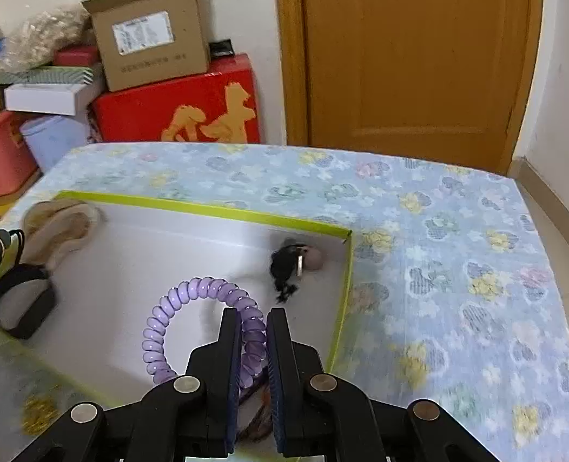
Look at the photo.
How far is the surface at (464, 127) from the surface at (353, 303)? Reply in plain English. The straight-line distance between the surface at (464, 127) and the surface at (353, 303) is 1.068 m.
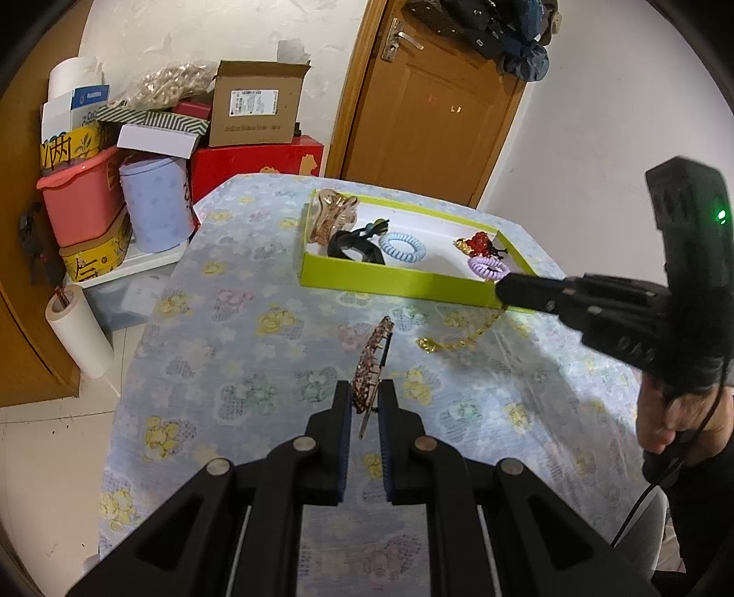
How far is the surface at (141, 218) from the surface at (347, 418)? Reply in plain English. The straight-line distance between the surface at (141, 218) and the surface at (347, 418) is 0.763 m.
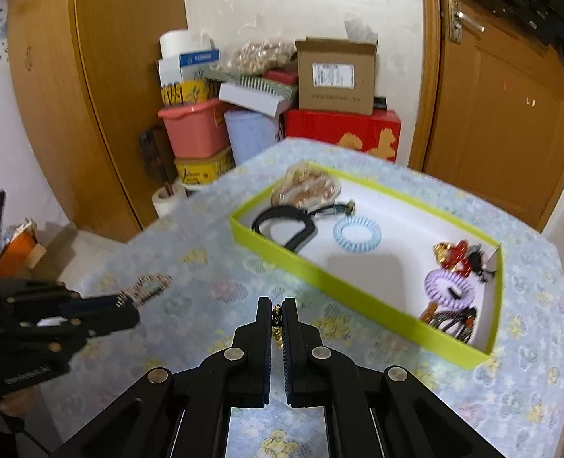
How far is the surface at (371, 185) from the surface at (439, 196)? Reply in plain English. The straight-line distance between the surface at (371, 185) and the surface at (439, 196) is 0.134 m.
